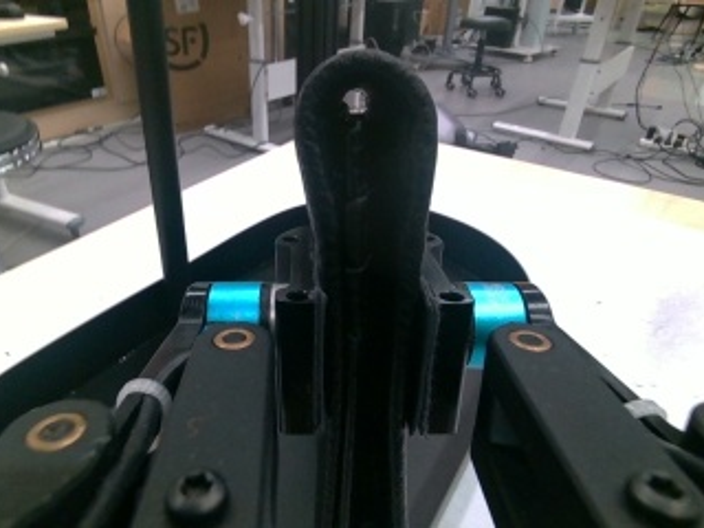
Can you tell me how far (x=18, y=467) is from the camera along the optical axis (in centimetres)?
4.9

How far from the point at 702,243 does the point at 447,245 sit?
0.19 metres

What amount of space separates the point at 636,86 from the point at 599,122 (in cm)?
68.2

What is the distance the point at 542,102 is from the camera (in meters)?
3.10

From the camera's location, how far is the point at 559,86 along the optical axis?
3455 mm

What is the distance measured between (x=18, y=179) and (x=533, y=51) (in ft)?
13.62

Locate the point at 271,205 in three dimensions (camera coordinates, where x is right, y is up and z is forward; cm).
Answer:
(-6.4, 4.6, 37.4)

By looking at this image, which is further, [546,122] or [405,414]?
[546,122]

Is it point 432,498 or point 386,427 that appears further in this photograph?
point 432,498

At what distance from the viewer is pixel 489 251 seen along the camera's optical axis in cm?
27.6

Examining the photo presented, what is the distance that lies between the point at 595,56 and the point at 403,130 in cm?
260.7

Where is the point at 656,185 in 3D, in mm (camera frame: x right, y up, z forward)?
(1273, 328, 2106)

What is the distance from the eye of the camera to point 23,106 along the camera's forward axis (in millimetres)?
2039

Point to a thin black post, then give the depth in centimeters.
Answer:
[159,133], 17.8 centimeters

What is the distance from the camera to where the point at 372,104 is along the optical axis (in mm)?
75

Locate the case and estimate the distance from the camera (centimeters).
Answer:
(364, 166), 7.8 centimeters

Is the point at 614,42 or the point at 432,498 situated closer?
the point at 432,498

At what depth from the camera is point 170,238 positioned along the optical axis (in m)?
0.20

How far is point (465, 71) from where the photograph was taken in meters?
3.29
